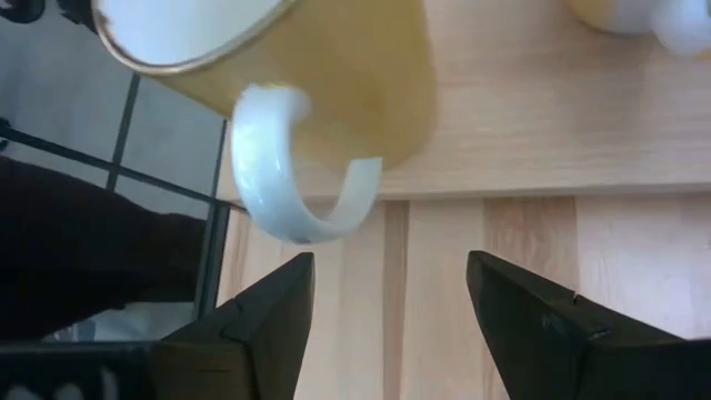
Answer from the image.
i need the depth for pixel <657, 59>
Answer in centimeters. The camera is 14.9 centimeters from pixel <657, 59>.
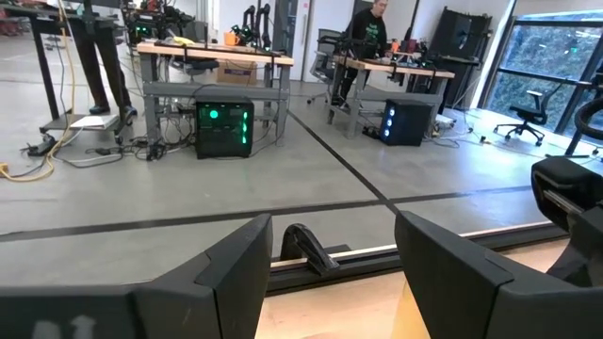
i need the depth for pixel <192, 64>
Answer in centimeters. The camera is 258.9 centimeters from pixel <192, 64>.
